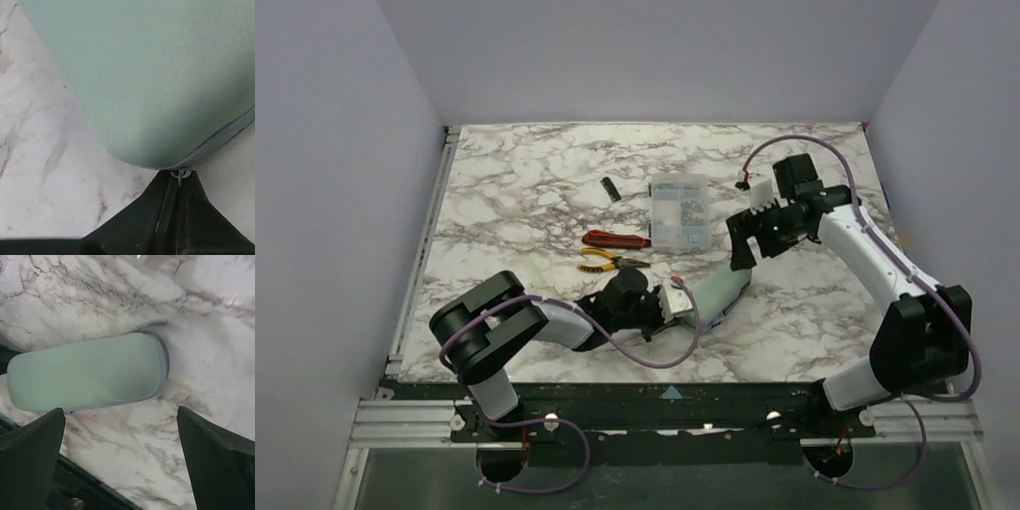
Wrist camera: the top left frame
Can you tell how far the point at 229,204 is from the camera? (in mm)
about 149 millimeters
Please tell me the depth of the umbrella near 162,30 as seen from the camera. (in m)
about 0.101 meters
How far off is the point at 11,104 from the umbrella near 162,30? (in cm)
about 9.9 centimeters
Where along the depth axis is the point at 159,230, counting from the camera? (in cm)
about 8.5 centimeters
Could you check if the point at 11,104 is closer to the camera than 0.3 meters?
yes
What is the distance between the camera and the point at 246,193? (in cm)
about 14.8 centimeters
